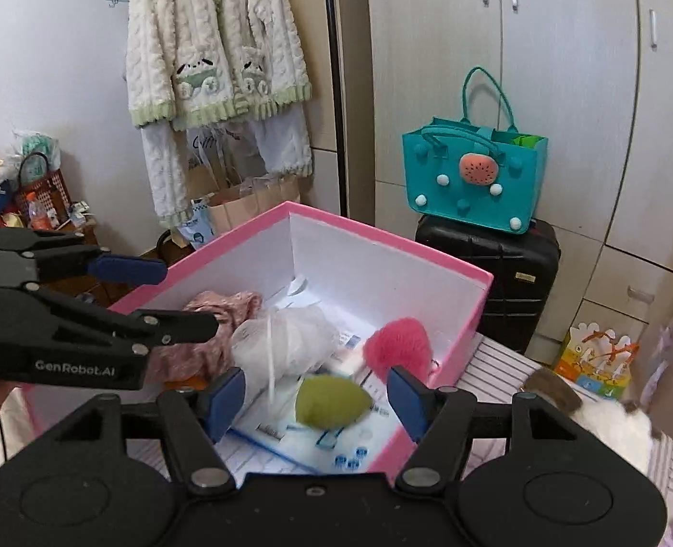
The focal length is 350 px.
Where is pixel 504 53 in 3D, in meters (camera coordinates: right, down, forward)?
(0.410, -0.532, 0.675)

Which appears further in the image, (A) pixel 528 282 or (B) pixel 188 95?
(B) pixel 188 95

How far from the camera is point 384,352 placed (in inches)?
11.33

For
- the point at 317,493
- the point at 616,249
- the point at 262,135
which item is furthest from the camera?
the point at 262,135

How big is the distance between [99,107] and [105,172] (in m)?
0.289

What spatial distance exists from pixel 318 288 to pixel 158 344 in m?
0.232

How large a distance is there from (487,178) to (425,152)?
148mm

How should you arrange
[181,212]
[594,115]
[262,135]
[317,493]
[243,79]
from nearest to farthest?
[317,493] → [594,115] → [243,79] → [181,212] → [262,135]

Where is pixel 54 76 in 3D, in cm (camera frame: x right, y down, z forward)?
(-105.5, -78.8, 89.4)

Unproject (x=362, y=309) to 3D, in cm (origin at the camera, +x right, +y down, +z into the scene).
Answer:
(2.5, 3.4, 34.6)

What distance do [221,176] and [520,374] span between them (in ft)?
5.073

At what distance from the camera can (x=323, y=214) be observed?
0.322m

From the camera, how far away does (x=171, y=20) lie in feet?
2.287

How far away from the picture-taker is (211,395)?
102 millimetres

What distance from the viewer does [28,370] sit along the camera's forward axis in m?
0.093

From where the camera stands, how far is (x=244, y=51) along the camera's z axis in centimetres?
89.2

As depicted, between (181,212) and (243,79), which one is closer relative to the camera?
(243,79)

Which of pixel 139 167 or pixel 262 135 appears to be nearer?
pixel 262 135

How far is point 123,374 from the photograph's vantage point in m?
0.123

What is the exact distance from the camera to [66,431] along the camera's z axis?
5.8 cm

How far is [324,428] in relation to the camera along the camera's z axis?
244mm

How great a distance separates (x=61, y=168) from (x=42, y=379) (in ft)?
4.816

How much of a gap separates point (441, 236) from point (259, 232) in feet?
1.874
